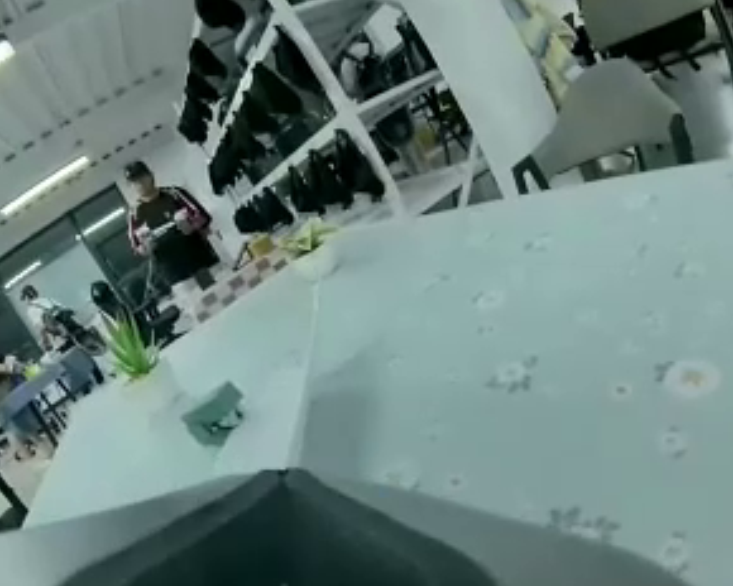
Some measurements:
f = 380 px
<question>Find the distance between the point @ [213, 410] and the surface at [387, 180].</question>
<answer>1.15 m</answer>
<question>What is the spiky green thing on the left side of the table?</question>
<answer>It is a small potted plant with pointed green leaves.</answer>
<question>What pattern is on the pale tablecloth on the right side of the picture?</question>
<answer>White flowers with grey leaves</answer>
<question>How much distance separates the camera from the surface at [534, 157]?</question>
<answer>1.23 m</answer>
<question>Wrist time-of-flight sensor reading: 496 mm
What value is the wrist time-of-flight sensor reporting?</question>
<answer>The wrist time-of-flight sensor is reporting 496 mm.</answer>
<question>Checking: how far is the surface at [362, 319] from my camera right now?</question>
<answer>0.36 m</answer>
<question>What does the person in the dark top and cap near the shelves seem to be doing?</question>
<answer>They are standing and holding something in their hands, but the exact task isn't clear.</answer>
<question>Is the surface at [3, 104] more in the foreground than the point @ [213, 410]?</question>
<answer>No</answer>
